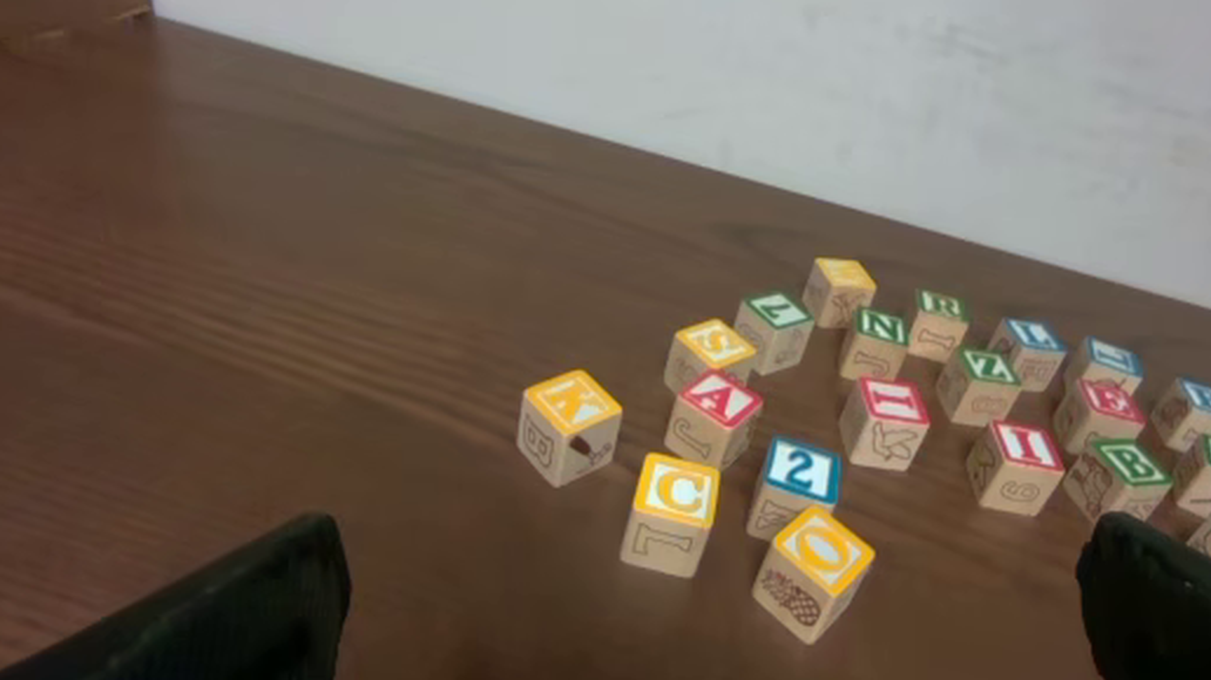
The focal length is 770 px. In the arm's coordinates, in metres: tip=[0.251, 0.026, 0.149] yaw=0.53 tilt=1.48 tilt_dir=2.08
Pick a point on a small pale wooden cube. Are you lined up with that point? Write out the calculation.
Small pale wooden cube: pixel (1017, 467)
Where the gripper would land if lowered straight down: below the picture
Gap right in the picture ~ 0.177 m
Gap up in the picture ~ 0.186 m
Picture right, in the arm's axes = (cos(yaw), sin(yaw)) = (cos(0.53), sin(0.53)) = (0.863, 0.506)
Picture up, in the arm's axes = (-sin(yaw), cos(yaw)) = (-0.506, 0.863)
Move = gap right * picture right + gap up * picture up = 0.177 * (0.863, 0.506) + 0.186 * (-0.506, 0.863) = (0.059, 0.250) m
New position = tip + move = (0.251, 0.026) + (0.059, 0.250) = (0.310, 0.276) m
Distance to move = sqrt(0.059**2 + 0.250**2) = 0.257 m
Lined up (within 0.02 m)? 0.257 >= 0.02, so no
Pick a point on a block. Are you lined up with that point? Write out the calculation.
Block: pixel (820, 559)
Where the gripper would land if lowered straight down: below the picture
Gap right in the picture ~ 0.075 m
Gap up in the picture ~ 0.116 m
Picture right, in the arm's axes = (cos(yaw), sin(yaw)) = (cos(0.53), sin(0.53)) = (0.863, 0.506)
Picture up, in the arm's axes = (-sin(yaw), cos(yaw)) = (-0.506, 0.863)
Move = gap right * picture right + gap up * picture up = 0.075 * (0.863, 0.506) + 0.116 * (-0.506, 0.863) = (0.006, 0.138) m
New position = tip + move = (0.251, 0.026) + (0.006, 0.138) = (0.257, 0.164) m
Distance to move = sqrt(0.006**2 + 0.138**2) = 0.138 m
Lined up (within 0.02 m)? 0.138 >= 0.02, so no
